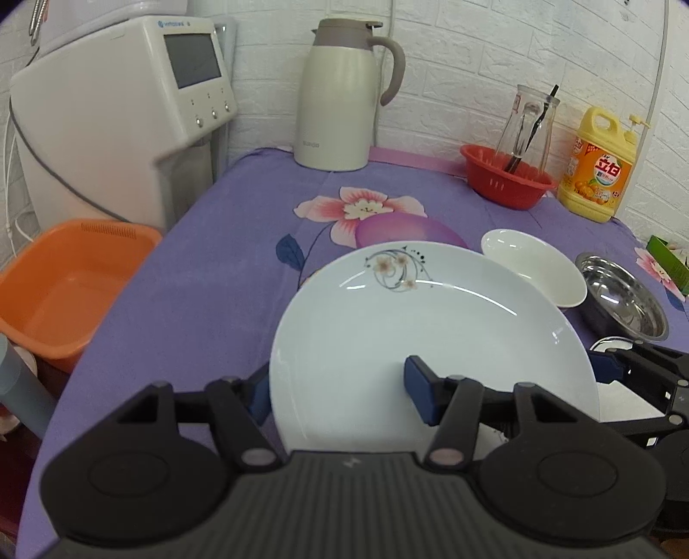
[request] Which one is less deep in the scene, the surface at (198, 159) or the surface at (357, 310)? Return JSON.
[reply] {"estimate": "surface at (357, 310)"}
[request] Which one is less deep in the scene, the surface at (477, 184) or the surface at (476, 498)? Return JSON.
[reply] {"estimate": "surface at (476, 498)"}
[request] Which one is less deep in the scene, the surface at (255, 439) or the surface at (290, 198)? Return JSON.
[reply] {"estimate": "surface at (255, 439)"}
